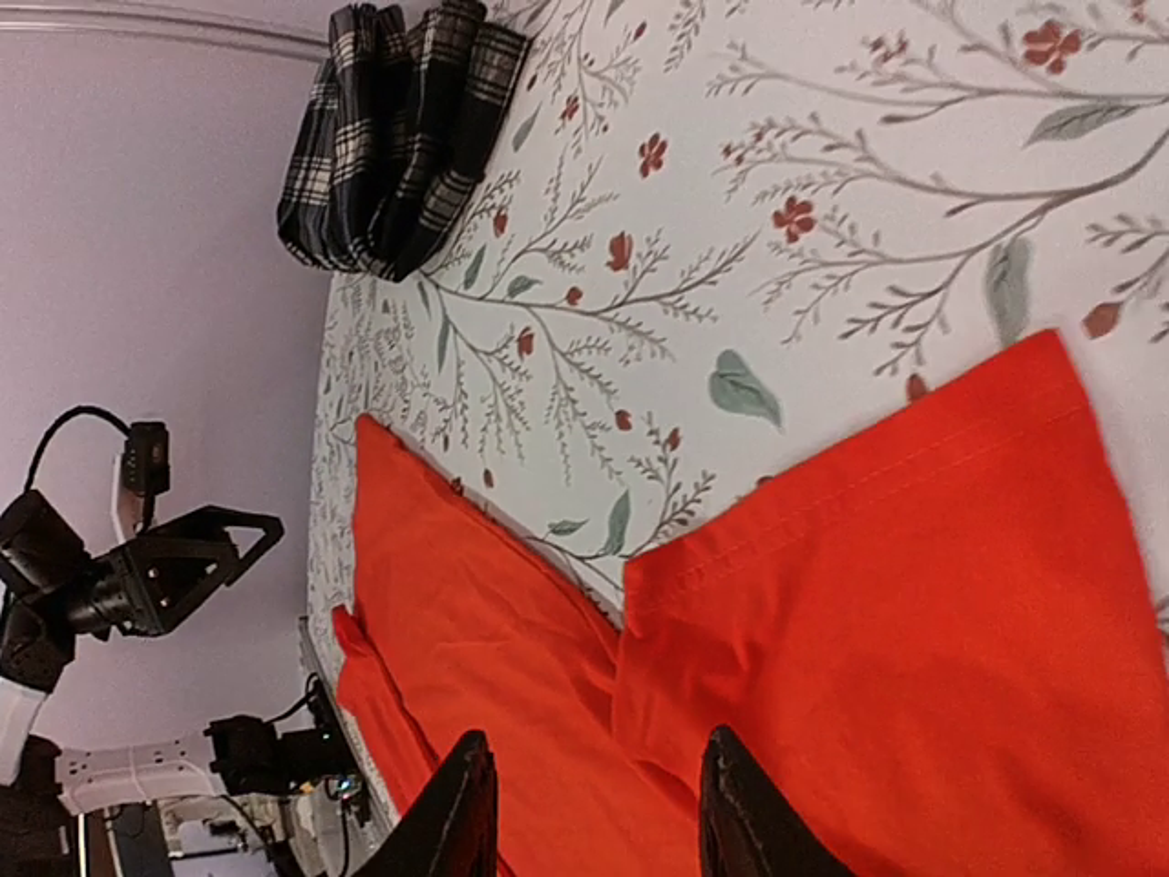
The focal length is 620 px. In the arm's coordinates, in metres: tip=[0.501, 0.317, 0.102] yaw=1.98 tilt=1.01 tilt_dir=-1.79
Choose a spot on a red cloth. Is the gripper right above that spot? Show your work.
Red cloth: pixel (919, 625)
Where the gripper would land: (860, 646)
Error right in the image ≈ 0.017 m
Error up in the image ≈ 0.008 m
Image right, in the arm's axes = (cos(yaw), sin(yaw)) = (cos(1.98), sin(1.98)) = (-0.398, 0.917)
Image up, in the arm's axes = (-sin(yaw), cos(yaw)) = (-0.917, -0.398)
Move = error right × image right + error up × image up = 0.017 × (-0.398, 0.917) + 0.008 × (-0.917, -0.398) = (-0.014, 0.012) m
New position = tip + move = (0.501, 0.317) + (-0.014, 0.012) = (0.487, 0.329) m
Length of the move = √((-0.014)² + 0.012²) = 0.018 m
Lined up (within 0.02 m)? 0.018 < 0.02, so yes
